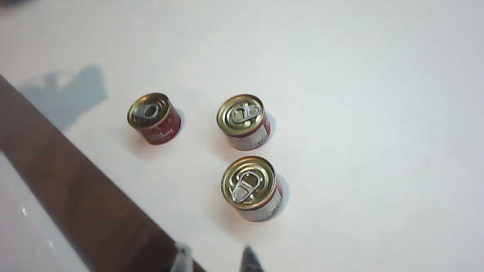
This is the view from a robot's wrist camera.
**Question:** If the image were mirrored left-to-right, which side would the white platform @ (363, 24) be on relative to the can @ (154, 117), left or right?
A. left
B. right
**Answer:** A. left

**Question:** Camera's view: is leftward or rightward the way to push the white platform @ (363, 24) so it ends up touching the can @ (154, 117)?
A. rightward
B. leftward
**Answer:** B. leftward

